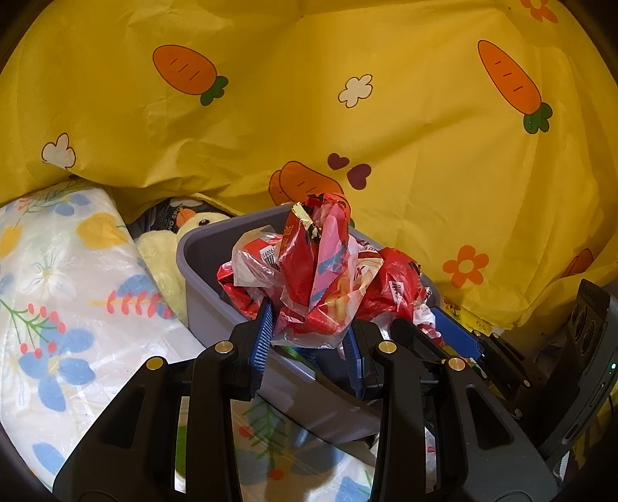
- the surface at column 396, row 273 z-depth (cm): 15
- the surface at column 486, row 195 z-depth (cm): 29
- the surface at column 205, row 171 camera depth (cm): 46
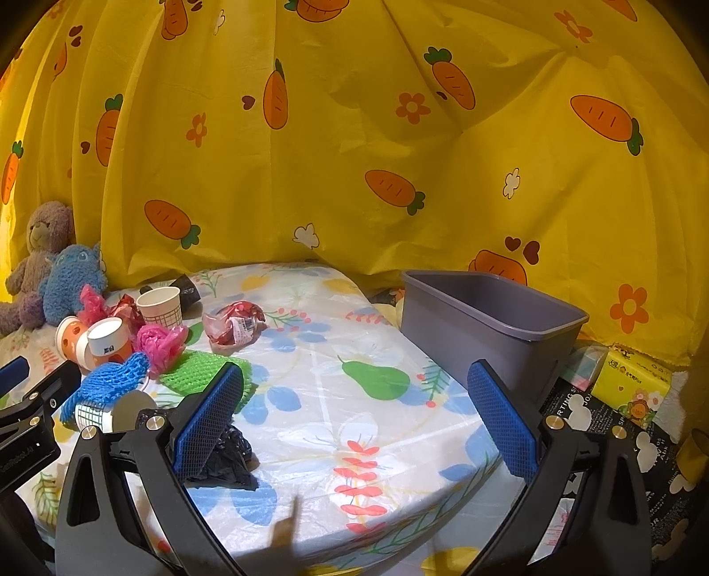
- the surface at column 238, row 148 z-depth (cm): 47
- the surface at column 362, row 275 z-depth (cm): 70
- the surface at column 524, row 472 camera depth (cm): 5
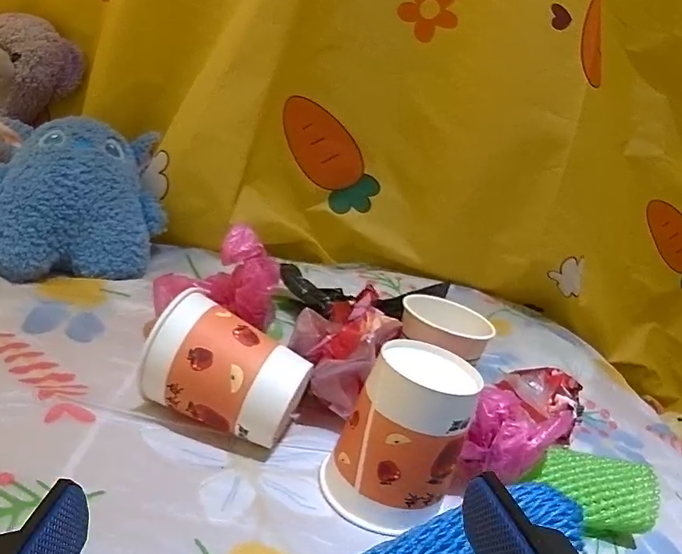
- the surface at column 508, row 469 z-depth (cm): 25
- the surface at column 6, row 426 z-depth (cm): 21
- the surface at column 323, row 297 camera depth (cm): 44
